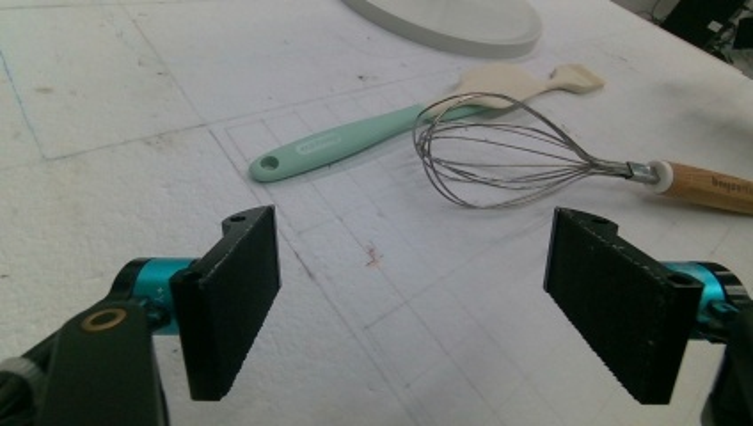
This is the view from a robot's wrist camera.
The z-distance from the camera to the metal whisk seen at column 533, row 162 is 23.2 centimetres.
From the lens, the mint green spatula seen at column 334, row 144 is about 18.6 centimetres away.
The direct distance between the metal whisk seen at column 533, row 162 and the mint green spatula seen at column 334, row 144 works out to 12.4 centimetres.
